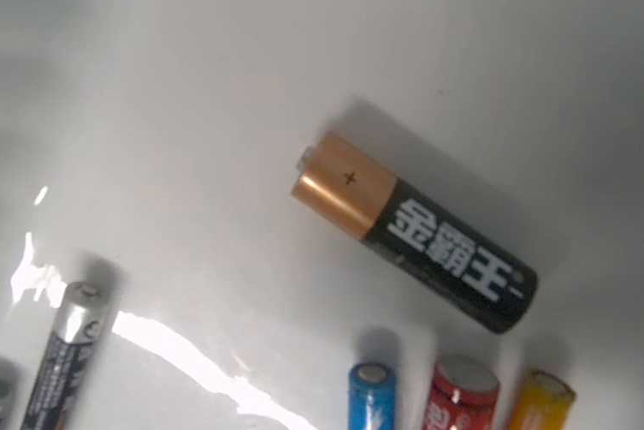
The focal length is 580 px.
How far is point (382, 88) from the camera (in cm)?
11.3
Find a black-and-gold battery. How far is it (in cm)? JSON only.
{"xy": [362, 197], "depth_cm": 10.6}
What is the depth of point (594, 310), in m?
0.119
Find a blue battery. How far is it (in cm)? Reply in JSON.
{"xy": [373, 401], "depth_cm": 12.3}
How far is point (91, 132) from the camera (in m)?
0.126
